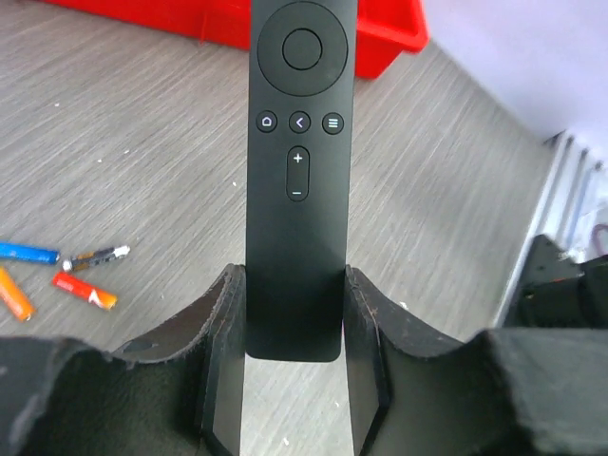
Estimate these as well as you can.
What's the camera's distance to the black remote control @ column 296, row 171?

5.3 inches

how far apart pixel column 43, row 197 and the black remote control @ column 296, row 171

9.1 inches

Give the depth of pixel column 149, row 197 relative to the camera.

11.7 inches

